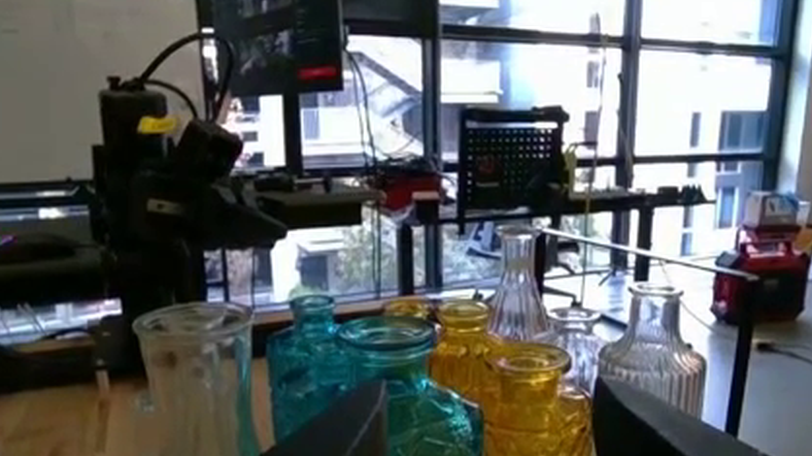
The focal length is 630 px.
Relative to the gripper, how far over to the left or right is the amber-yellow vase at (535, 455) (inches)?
I'd say 1.5 inches right.
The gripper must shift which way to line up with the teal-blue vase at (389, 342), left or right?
It's left for the teal-blue vase at (389, 342).
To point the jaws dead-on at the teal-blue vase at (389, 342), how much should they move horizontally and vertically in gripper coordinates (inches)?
It's 1.2 inches left and 2.3 inches down in the gripper's frame.
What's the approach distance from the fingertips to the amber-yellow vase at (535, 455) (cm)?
Around 16.4 centimeters forward.
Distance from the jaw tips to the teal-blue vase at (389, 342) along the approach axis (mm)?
Close to 151 millimeters.
